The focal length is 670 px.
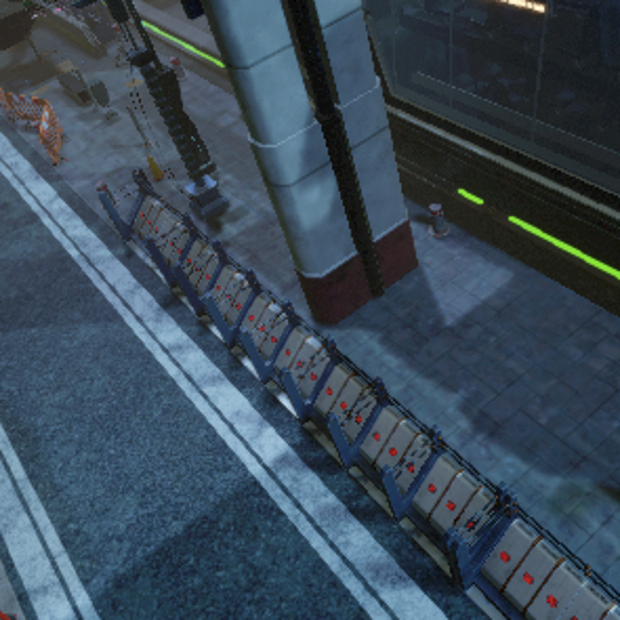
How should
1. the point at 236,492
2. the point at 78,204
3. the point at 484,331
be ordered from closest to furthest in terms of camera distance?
the point at 236,492 < the point at 484,331 < the point at 78,204

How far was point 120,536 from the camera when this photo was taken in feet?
33.5

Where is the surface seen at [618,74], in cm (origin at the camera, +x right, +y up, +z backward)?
(431, 323, -920)

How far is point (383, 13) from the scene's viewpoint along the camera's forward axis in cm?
1329

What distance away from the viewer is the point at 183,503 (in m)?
10.3

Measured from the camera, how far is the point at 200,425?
1133 cm

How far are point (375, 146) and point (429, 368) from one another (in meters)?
3.62

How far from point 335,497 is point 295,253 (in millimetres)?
4014

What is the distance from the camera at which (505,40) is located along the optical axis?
10.9m

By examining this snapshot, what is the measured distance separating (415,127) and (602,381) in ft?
19.7

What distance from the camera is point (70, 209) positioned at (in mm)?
17398

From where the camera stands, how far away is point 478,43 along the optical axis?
34.6 ft

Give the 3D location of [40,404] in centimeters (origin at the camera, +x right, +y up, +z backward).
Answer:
(-478, -178, -1273)

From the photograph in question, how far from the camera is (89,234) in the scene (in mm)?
16383

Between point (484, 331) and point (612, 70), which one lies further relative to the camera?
point (484, 331)

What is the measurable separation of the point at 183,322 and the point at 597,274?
26.3ft

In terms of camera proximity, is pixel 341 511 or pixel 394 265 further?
pixel 394 265

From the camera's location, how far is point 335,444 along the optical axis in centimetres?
943

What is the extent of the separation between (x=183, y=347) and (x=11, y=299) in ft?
15.8

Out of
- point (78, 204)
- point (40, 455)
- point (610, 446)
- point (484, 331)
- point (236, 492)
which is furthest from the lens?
point (78, 204)

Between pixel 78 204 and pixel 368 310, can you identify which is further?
pixel 78 204

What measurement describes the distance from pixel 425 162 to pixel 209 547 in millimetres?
8263

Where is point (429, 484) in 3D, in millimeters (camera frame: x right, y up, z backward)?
(1634, -2367, -8749)
